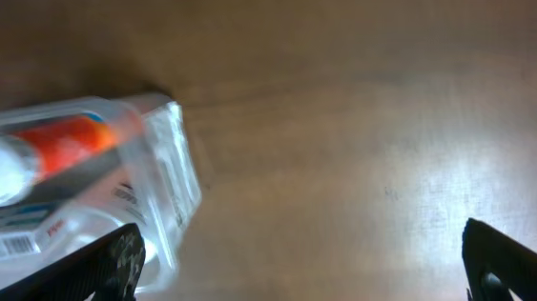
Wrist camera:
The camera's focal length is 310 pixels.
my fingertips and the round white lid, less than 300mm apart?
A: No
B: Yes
B: Yes
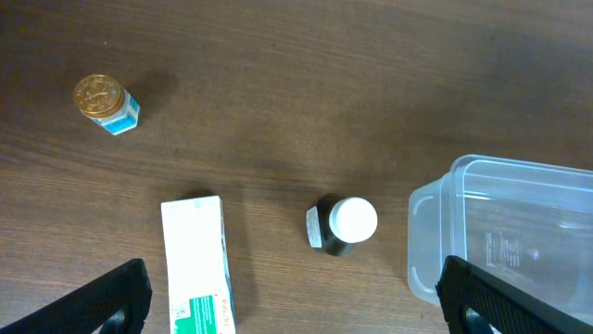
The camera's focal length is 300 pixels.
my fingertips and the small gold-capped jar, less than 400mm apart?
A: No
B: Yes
B: Yes
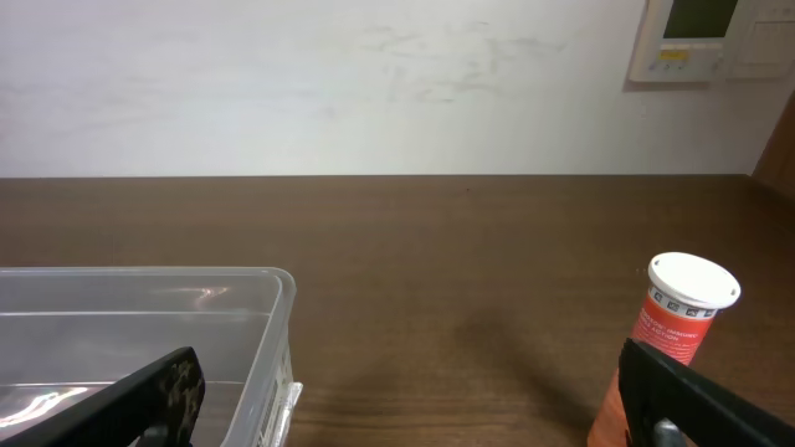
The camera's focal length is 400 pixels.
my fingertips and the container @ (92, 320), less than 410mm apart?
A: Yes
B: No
A: Yes
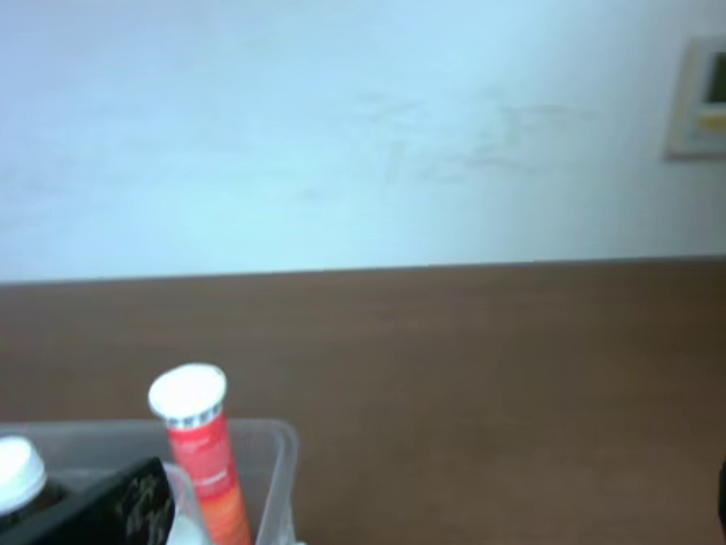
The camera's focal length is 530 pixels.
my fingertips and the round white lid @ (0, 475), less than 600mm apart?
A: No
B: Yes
B: Yes
